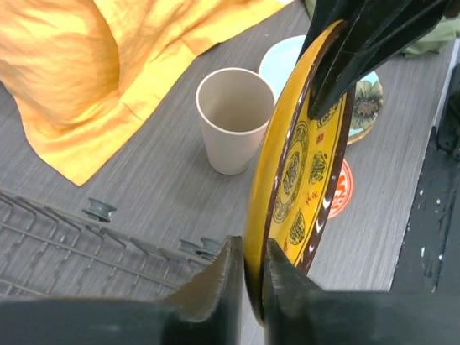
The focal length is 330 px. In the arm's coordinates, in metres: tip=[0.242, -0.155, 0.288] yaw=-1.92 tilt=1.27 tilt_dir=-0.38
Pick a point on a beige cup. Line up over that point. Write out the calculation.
Beige cup: pixel (234, 96)
Spot straight below the gripper: (250, 243)
Offset right in the picture ≈ -0.004 m
Offset up in the picture ≈ 0.231 m
Picture right, in the arm's axes = (cos(yaw), sin(yaw)) = (cos(-1.92), sin(-1.92)) = (-0.342, -0.940)
Picture up, in the arm's axes = (-sin(yaw), cos(yaw)) = (0.940, -0.342)
Move = offset right * picture right + offset up * picture up = -0.004 * (-0.342, -0.940) + 0.231 * (0.940, -0.342) = (0.219, -0.075) m
Target = tip + move = (0.242, -0.155) + (0.219, -0.075) = (0.461, -0.230) m
Distance to move = sqrt(0.219^2 + (-0.075)^2) = 0.231 m
Lined up to begin with (within 0.02 m)? 0.231 >= 0.02, so no
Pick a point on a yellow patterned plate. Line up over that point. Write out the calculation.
Yellow patterned plate: pixel (301, 157)
Spot straight below the gripper: (250, 243)
Offset right in the picture ≈ 0.034 m
Offset up in the picture ≈ 0.065 m
Picture right, in the arm's axes = (cos(yaw), sin(yaw)) = (cos(-1.92), sin(-1.92)) = (-0.342, -0.940)
Picture up, in the arm's axes = (-sin(yaw), cos(yaw)) = (0.940, -0.342)
Move = offset right * picture right + offset up * picture up = 0.034 * (-0.342, -0.940) + 0.065 * (0.940, -0.342) = (0.049, -0.054) m
Target = tip + move = (0.242, -0.155) + (0.049, -0.054) = (0.291, -0.209) m
Distance to move = sqrt(0.049^2 + (-0.054)^2) = 0.073 m
Lined up to begin with (within 0.02 m)? 0.073 >= 0.02, so no
